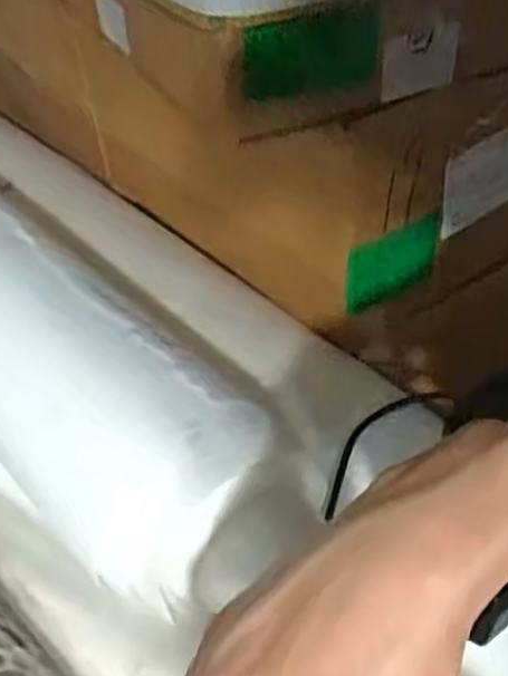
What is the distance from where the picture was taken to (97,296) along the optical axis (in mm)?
549

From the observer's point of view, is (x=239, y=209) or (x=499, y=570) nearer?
(x=499, y=570)

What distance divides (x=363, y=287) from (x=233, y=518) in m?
0.266

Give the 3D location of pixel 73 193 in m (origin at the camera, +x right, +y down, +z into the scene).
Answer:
(-0.169, -0.134, 0.837)

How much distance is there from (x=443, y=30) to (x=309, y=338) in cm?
22.8

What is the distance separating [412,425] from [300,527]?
0.501ft

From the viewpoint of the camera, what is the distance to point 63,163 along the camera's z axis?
91.7 centimetres

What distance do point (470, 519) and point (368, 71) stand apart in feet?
1.118

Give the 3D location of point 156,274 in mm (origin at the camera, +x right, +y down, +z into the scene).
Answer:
(-76, -48, 693)

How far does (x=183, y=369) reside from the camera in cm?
48.0

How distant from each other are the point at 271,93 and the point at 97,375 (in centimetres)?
19.0

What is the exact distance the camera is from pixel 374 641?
0.783 ft

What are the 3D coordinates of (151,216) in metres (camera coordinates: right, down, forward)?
(-0.096, -0.113, 0.837)

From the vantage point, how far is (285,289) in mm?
679

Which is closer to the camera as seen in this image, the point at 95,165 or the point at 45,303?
the point at 45,303

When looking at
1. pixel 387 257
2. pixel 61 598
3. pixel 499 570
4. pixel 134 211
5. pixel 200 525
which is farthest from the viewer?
pixel 134 211

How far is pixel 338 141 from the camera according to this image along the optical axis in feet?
1.774

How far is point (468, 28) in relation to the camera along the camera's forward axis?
53.4 centimetres

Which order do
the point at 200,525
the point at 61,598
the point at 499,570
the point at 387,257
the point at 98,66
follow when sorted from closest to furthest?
the point at 499,570, the point at 200,525, the point at 61,598, the point at 387,257, the point at 98,66

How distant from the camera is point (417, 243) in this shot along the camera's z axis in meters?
0.624

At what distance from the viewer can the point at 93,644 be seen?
47.8 centimetres

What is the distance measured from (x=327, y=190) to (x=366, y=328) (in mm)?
148

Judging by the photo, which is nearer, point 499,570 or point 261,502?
point 499,570
